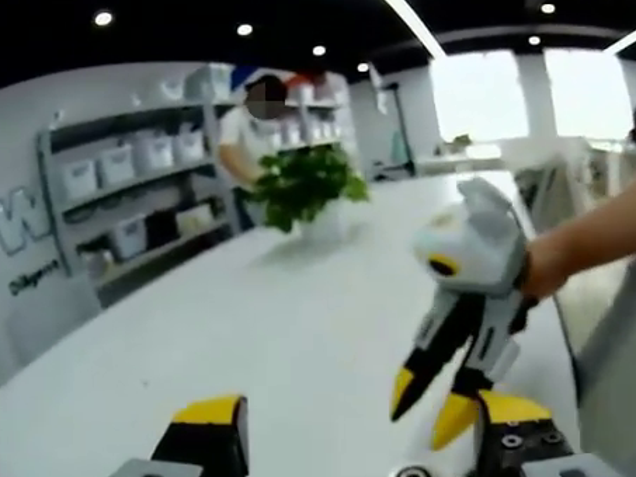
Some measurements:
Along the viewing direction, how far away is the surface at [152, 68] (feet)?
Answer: 7.4 feet
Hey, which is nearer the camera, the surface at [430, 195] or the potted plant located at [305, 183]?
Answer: the potted plant located at [305, 183]
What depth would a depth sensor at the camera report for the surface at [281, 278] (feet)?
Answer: 2.4 feet
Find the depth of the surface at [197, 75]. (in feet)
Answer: 7.6 feet
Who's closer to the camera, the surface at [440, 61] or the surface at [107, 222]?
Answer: the surface at [107, 222]
